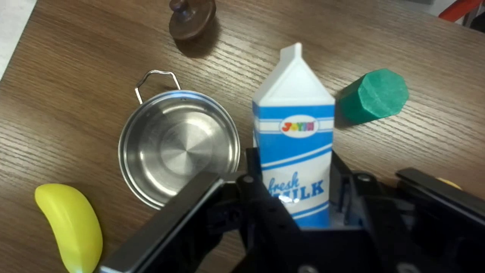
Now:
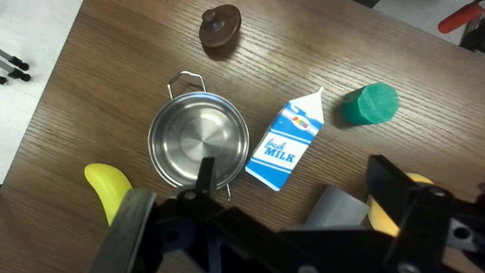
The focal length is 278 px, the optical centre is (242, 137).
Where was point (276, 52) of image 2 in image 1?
[260, 45]
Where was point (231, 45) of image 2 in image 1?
[207, 38]
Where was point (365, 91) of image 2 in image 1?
[366, 80]
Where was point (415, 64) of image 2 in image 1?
[420, 50]
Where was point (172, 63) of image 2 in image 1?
[140, 63]
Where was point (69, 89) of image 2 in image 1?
[20, 97]
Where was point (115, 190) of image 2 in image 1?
[69, 216]
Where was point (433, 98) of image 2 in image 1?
[445, 88]
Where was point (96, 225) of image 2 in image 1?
[51, 260]
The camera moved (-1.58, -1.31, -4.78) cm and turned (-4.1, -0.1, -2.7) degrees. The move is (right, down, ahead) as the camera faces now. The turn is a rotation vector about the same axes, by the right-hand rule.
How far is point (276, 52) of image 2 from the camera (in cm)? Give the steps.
In image 1: (260, 45)
Lens distortion: small
Without the rotation = (260, 45) rotated by (4.1, 0.1, 2.7) degrees = (266, 23)
Parallax in y = 23 - 52 = -29 px
Pixels from centre = 23 - 137 = -114 px
Depth = (focal length · move down - pixels from centre · move ahead) / parallax = (278 · (-1.31) - (-114) · (-4.78)) / (-29) = (-364.18 - 544.92) / (-29) = -909.1 / (-29) = 31.3 cm
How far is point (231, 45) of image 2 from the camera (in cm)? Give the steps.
In image 1: (207, 38)
Lens distortion: small
Without the rotation = (207, 38) rotated by (4.1, 0.1, 2.7) degrees = (212, 13)
Parallax in y = 13 - 45 = -32 px
Pixels from centre = 13 - 137 = -124 px
Depth = (focal length · move down - pixels from centre · move ahead) / parallax = (278 · (-1.31) - (-124) · (-4.78)) / (-32) = (-364.18 - 592.72) / (-32) = -956.9 / (-32) = 29.9 cm
